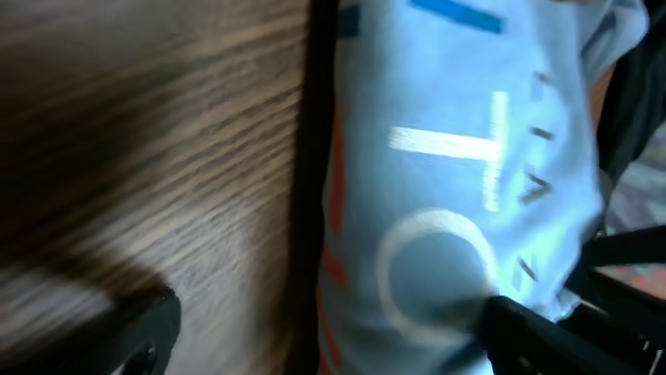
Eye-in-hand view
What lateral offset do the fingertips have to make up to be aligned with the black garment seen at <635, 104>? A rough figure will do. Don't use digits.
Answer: Right: thirty centimetres
